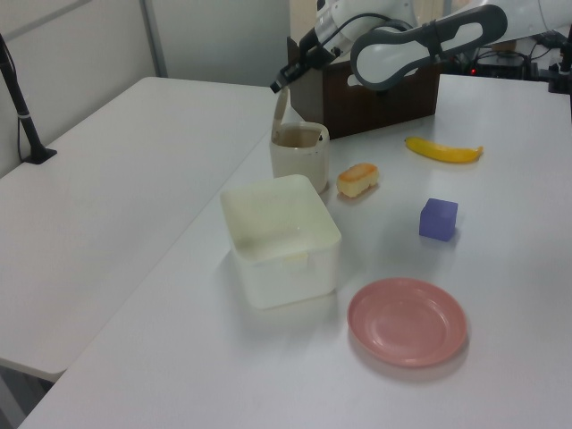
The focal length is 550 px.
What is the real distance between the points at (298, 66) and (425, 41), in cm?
29.5
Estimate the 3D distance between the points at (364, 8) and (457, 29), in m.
0.184
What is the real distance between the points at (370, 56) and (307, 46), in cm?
19.2
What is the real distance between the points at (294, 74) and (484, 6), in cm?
40.6
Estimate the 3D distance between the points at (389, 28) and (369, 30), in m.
0.065
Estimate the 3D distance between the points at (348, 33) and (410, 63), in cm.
15.9
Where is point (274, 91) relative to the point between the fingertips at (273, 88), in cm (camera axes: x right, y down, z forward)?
0.2, 0.9, -1.4
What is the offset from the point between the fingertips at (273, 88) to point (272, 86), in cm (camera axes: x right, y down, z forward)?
-0.3, -0.2, -1.9
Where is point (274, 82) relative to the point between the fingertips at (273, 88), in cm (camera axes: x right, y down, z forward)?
0.2, -0.9, -1.8
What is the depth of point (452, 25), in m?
0.866
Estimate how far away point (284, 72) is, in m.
1.098
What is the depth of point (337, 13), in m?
1.009
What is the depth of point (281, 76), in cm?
111.9
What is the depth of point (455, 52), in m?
0.886
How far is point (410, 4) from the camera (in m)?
0.968
